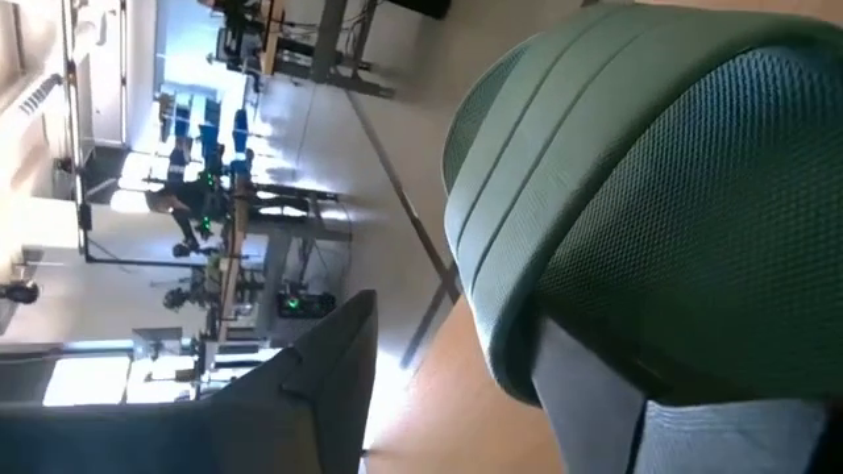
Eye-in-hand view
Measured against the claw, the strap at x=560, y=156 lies right.
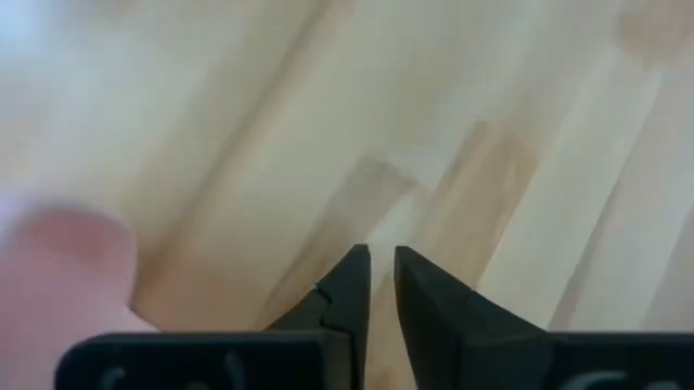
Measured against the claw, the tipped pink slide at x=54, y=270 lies left.
